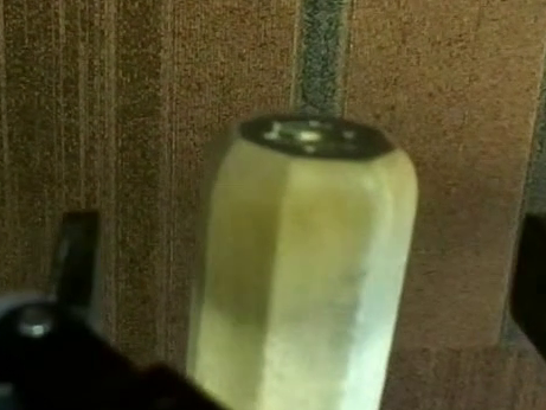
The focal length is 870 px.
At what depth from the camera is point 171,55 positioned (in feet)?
3.223

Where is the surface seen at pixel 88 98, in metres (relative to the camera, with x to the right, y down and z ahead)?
(-0.212, -0.122, 0.975)

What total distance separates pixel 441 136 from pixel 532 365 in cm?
39.4

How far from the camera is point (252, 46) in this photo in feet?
3.297

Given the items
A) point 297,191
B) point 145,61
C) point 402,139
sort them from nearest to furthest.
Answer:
point 297,191
point 145,61
point 402,139

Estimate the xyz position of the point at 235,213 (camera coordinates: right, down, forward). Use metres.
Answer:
(-0.006, 0.001, 0.139)

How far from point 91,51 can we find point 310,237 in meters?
0.863

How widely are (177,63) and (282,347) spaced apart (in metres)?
0.873

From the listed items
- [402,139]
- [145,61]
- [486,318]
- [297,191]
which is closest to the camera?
[297,191]

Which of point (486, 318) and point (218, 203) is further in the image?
point (486, 318)

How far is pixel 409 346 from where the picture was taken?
123.7 centimetres

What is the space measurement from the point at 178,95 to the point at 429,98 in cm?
31.0

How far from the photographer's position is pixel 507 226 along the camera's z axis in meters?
1.199

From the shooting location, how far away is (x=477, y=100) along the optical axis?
1110 millimetres

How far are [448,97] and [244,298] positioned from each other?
3.253ft

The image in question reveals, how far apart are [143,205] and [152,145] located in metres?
0.078

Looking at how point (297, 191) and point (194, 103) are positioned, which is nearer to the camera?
point (297, 191)

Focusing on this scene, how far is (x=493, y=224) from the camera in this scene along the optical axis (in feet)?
3.909

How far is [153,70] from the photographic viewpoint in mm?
983

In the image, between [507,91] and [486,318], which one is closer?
[507,91]

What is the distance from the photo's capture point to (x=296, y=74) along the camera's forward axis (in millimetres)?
1033

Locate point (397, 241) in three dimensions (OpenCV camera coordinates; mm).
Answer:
(19, 6, 144)

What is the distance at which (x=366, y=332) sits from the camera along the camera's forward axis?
0.479 ft
